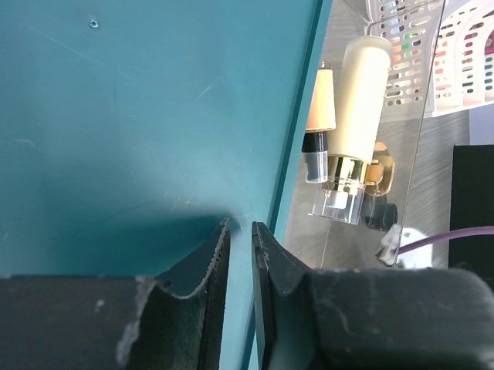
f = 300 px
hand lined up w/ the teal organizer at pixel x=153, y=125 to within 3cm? No
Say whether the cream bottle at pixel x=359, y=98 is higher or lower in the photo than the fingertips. Higher
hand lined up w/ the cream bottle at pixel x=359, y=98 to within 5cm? No
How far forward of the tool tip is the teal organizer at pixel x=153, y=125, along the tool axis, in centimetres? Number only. 2.0
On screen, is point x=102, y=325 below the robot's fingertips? Yes
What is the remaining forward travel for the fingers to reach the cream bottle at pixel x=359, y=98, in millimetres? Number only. 146
